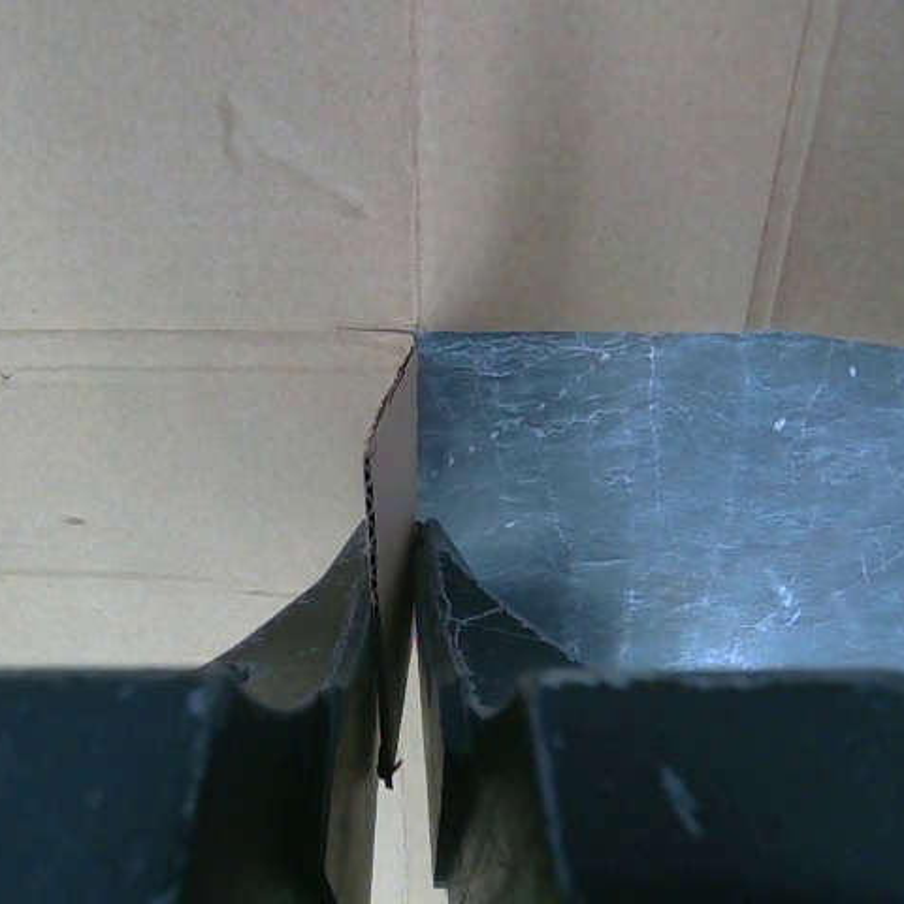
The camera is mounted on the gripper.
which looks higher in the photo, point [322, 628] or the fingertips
the fingertips
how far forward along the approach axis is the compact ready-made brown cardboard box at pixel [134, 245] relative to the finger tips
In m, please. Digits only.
0.038
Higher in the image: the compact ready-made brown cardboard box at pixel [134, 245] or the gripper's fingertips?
the compact ready-made brown cardboard box at pixel [134, 245]
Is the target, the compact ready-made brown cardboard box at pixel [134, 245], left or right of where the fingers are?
left
